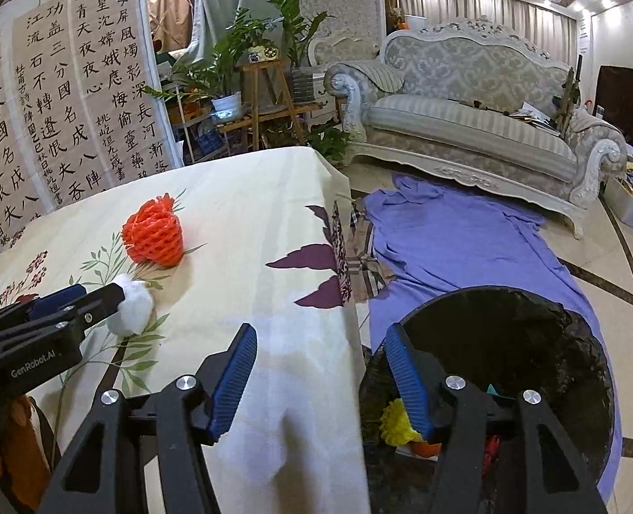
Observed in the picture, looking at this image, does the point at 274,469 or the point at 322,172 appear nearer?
the point at 274,469

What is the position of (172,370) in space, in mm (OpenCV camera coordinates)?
(-89, 69, 142)

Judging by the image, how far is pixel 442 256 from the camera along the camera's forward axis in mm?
1048

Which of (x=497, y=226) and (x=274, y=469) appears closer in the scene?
(x=274, y=469)

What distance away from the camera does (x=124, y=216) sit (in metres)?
0.304

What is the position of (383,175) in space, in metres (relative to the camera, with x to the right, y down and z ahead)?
(0.413, -0.506, 1.614)

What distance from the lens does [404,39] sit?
61.43 inches

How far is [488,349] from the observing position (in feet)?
0.867

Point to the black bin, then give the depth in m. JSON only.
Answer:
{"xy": [522, 330], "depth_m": 0.236}

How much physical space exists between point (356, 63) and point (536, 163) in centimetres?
119.3

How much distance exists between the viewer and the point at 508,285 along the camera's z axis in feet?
2.929

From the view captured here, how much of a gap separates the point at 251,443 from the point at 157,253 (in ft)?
0.523

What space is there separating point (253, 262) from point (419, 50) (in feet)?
7.193

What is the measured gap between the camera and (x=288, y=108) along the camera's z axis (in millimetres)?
1242

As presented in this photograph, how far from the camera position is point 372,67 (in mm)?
1451

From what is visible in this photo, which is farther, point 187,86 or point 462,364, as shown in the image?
point 187,86

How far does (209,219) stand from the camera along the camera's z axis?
261 millimetres

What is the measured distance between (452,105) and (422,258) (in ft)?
3.020
